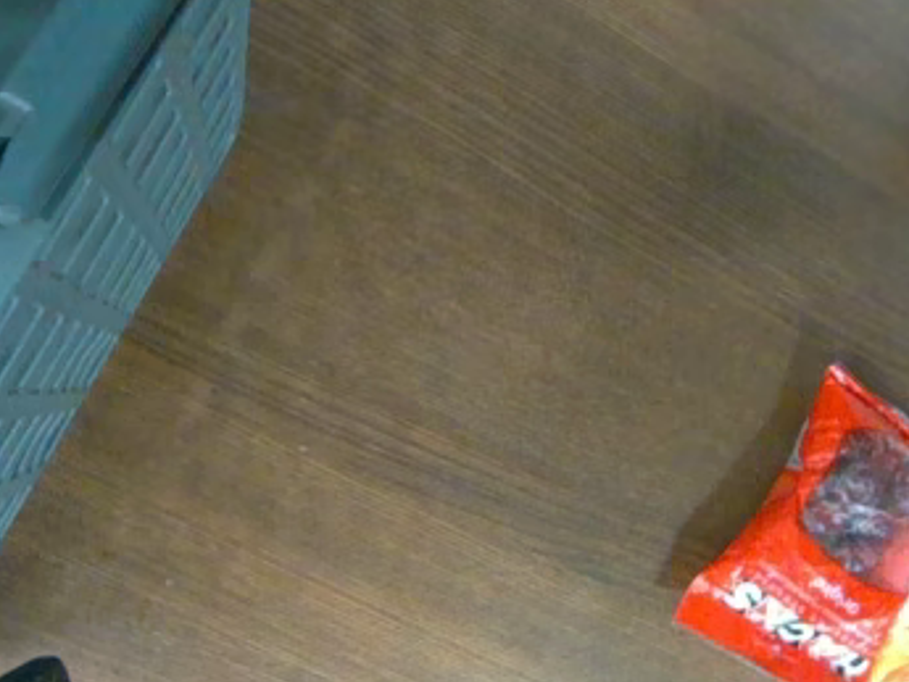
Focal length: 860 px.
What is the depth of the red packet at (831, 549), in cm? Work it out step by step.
Actual size ≈ 15.9 cm
Edges: (766, 670), (905, 416)
Apparent size = √((905 − 766)² + (670 − 416)²) = 290 px
Depth = focal length × actual size / apparent size = 860 × 15.9 / 290 = 47.2 cm
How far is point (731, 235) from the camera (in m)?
0.48
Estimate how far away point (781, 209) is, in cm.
49.0
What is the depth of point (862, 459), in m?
0.46
